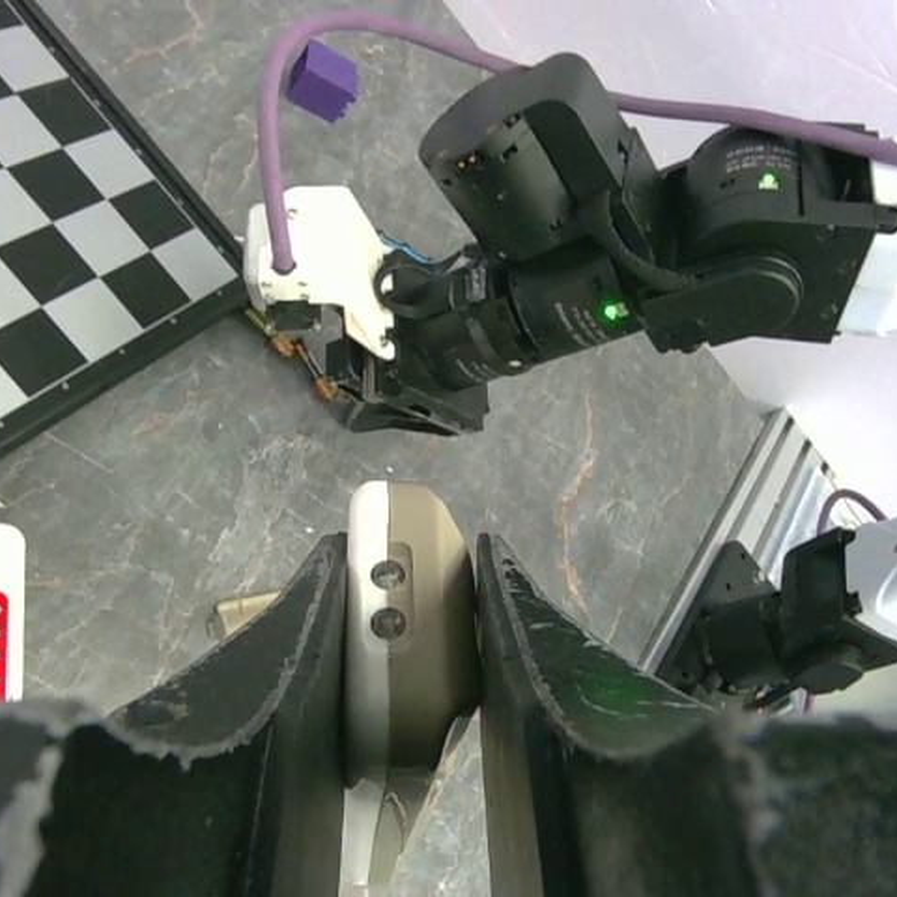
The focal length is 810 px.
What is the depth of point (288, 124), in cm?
56.2
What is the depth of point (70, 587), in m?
0.372
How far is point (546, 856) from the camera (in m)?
0.061
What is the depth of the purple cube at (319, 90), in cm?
54.0
